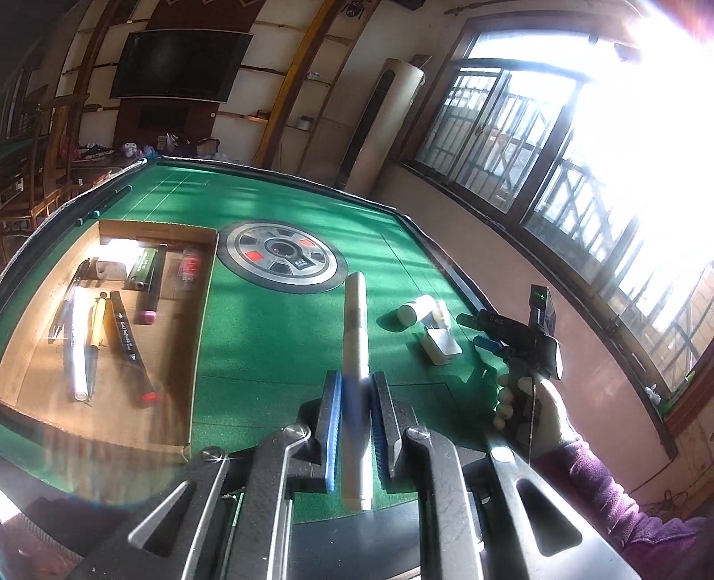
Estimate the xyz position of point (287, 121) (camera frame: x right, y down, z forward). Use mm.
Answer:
(-571, -1630, 1942)

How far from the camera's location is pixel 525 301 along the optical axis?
1070 mm

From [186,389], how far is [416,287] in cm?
44.3

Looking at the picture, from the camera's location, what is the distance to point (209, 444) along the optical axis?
0.577 ft

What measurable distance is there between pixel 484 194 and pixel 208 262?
1.745 metres

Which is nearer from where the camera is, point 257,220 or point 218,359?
point 218,359

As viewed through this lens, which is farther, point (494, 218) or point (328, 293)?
point (494, 218)

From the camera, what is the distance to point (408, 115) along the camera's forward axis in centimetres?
191.4

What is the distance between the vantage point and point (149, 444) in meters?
0.147

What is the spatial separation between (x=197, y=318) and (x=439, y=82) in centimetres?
256.6

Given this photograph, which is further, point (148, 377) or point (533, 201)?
point (533, 201)

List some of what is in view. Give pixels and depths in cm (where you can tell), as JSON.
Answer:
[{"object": "long white tube", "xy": [354, 338], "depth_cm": 14.0}, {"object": "cardboard box", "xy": [196, 321]}, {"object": "green tabletop", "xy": [277, 321], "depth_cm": 31.5}]

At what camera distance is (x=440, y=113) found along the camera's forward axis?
73.45 inches

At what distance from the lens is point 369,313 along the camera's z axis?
1.319 feet

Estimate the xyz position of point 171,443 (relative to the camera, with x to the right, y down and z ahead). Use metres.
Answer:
(-0.140, 0.105, 0.158)

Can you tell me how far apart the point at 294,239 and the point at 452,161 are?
1869 mm

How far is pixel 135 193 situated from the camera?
40.8 cm

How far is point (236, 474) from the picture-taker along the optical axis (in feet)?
0.197
